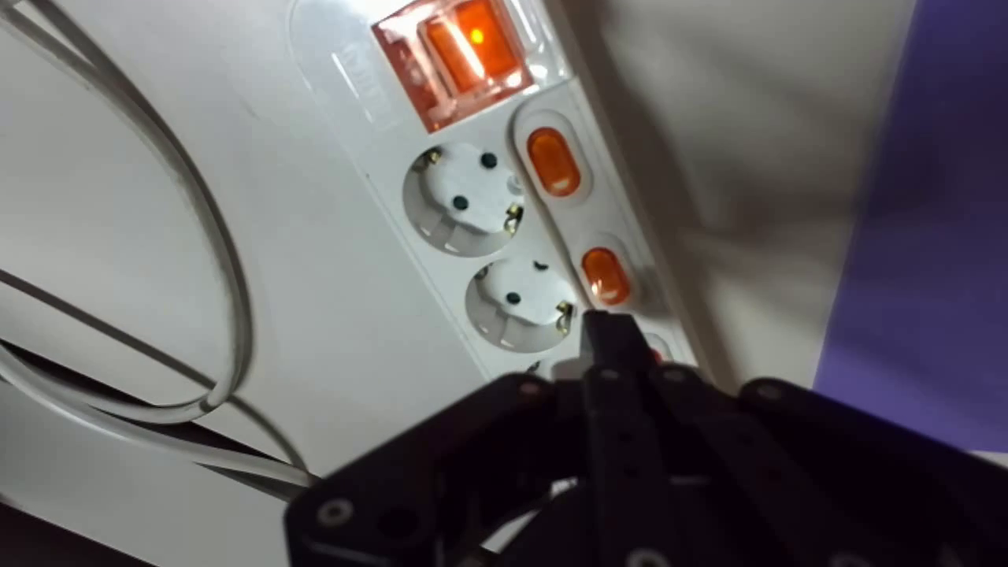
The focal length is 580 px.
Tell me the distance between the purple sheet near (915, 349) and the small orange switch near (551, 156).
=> 0.168 meters
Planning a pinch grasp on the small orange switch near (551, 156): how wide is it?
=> 0.012 meters
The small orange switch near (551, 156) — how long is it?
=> 0.022 meters
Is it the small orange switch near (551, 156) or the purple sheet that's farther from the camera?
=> the purple sheet
